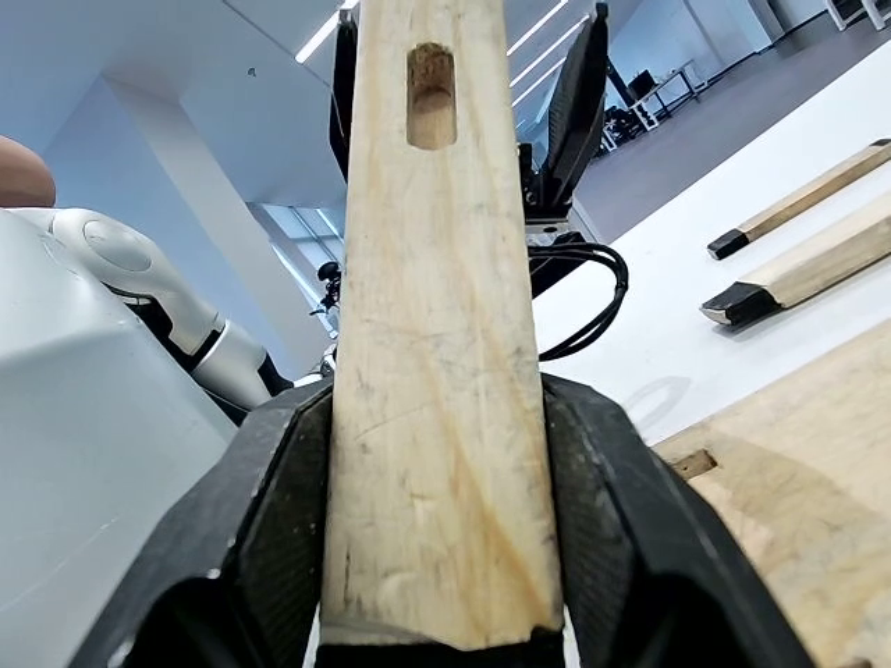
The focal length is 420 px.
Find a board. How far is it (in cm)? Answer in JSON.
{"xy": [440, 542], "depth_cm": 6.9}
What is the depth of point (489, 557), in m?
0.07
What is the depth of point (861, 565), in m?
0.10
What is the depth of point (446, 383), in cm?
7.9
